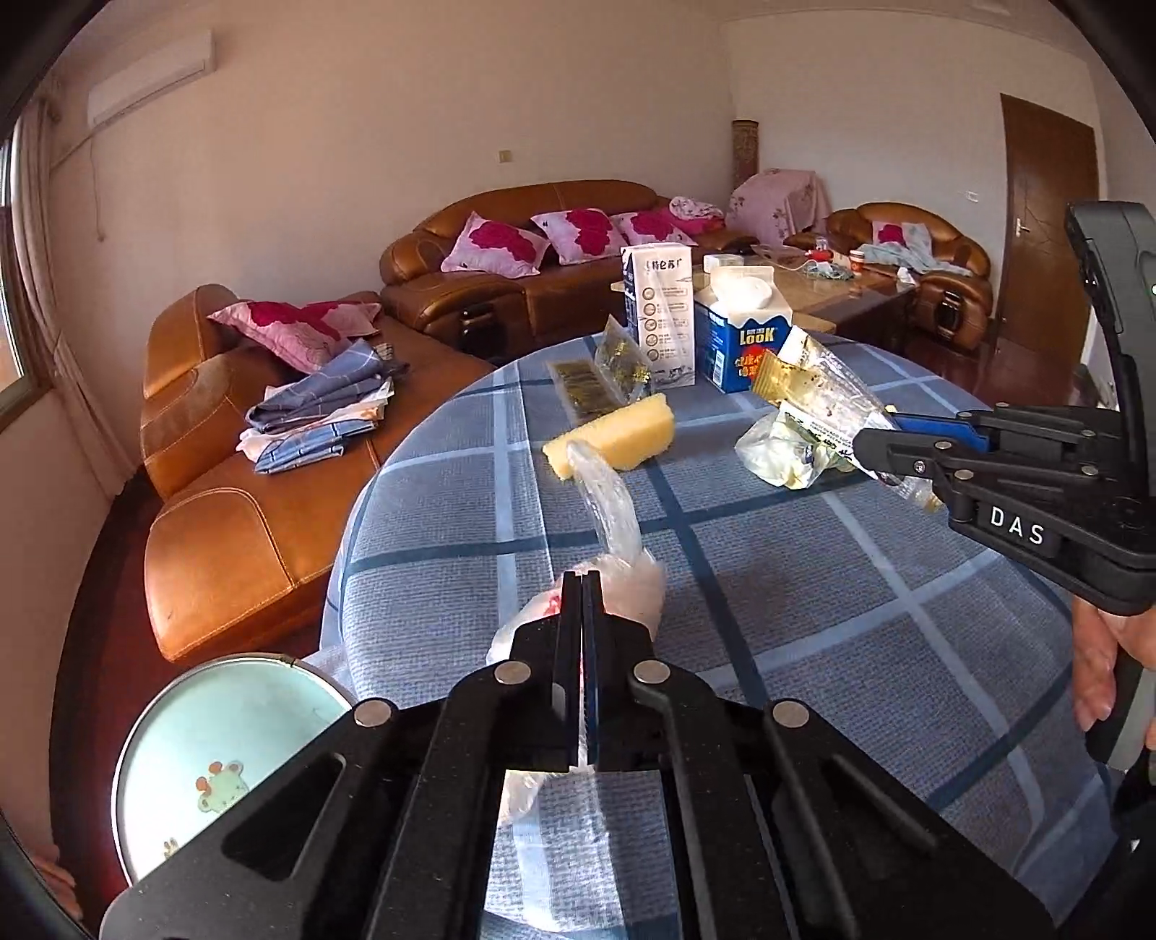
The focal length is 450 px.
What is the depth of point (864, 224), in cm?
245.2
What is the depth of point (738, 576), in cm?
21.7
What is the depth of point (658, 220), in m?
2.407
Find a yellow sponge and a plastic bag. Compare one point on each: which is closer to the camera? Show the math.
Yellow sponge: pixel (636, 432), depth ≈ 28.5 cm
Plastic bag: pixel (632, 573), depth ≈ 17.2 cm
Depths: 17.2 < 28.5
Closer to the camera: plastic bag
